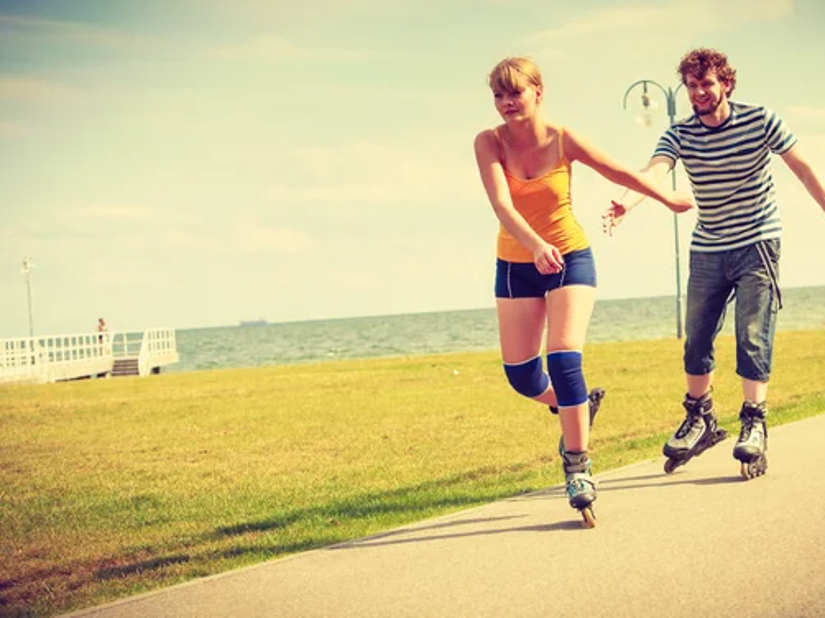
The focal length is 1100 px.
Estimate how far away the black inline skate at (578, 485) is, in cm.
517.0
